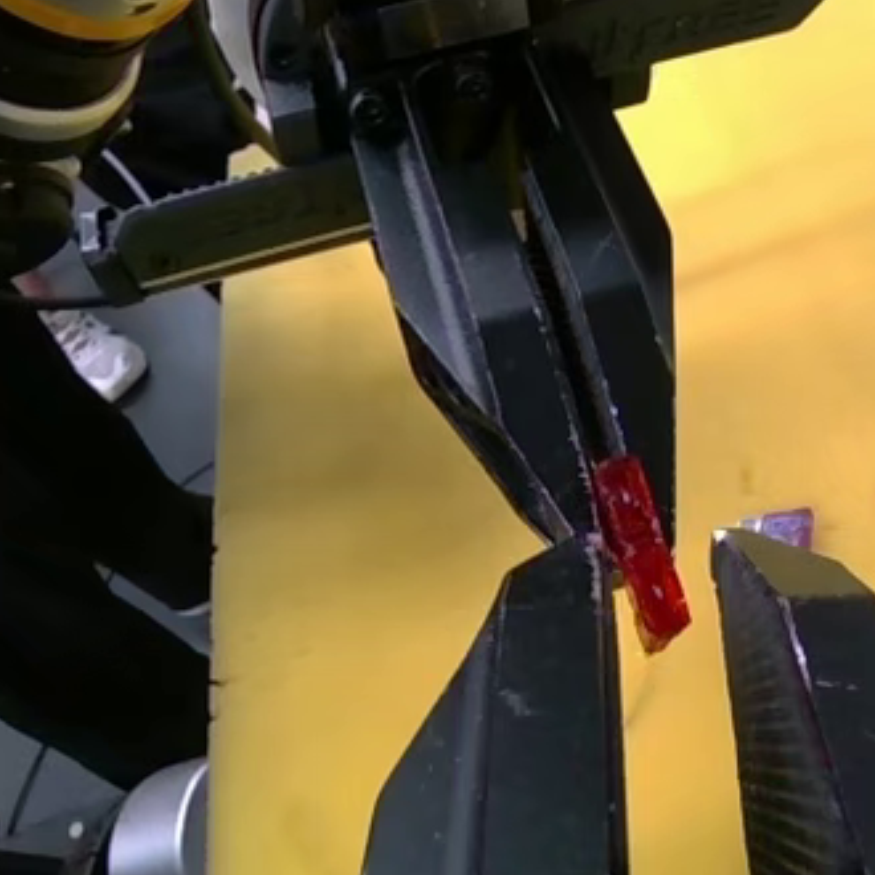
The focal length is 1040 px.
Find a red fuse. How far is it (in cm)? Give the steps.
Location: (637, 558)
Edges: (608, 460), (671, 640)
Size in pixels = √((671 − 608)² + (640 − 460)²) = 191 px
Real size ≈ 1.9 cm
Depth = focal length × real size / size in pixels = 1040 × 1.9 / 191 = 10.3 cm
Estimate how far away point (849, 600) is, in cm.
7.7
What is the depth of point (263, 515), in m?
0.321
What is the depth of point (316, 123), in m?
0.146
